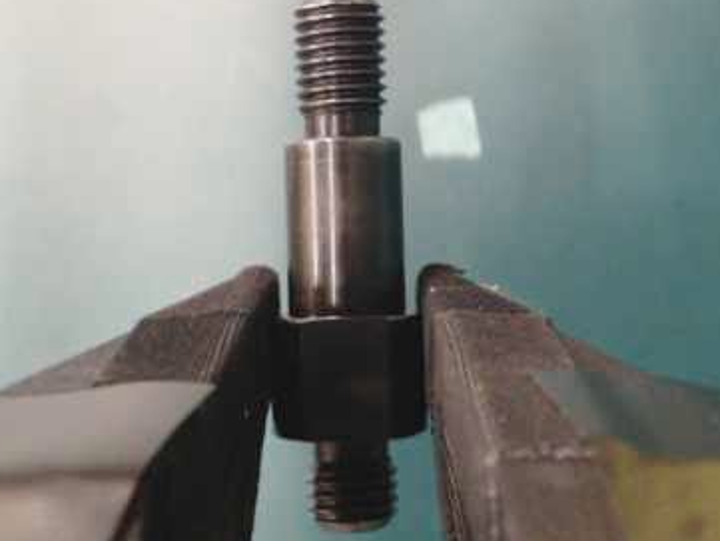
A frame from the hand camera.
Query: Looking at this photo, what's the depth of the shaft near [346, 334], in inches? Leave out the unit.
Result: 6
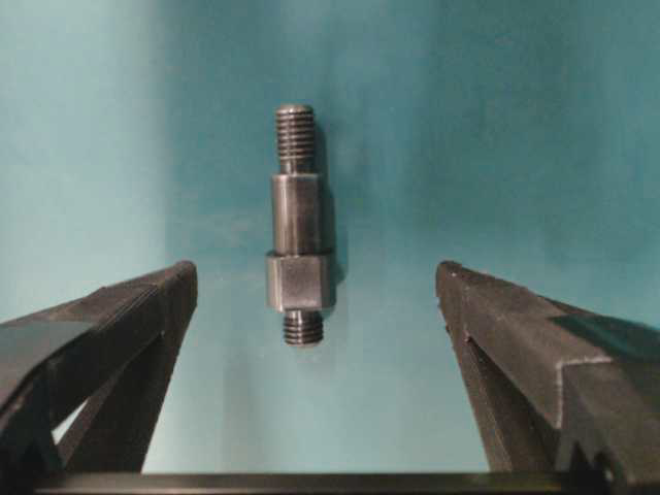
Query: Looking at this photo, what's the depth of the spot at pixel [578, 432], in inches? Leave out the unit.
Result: 3
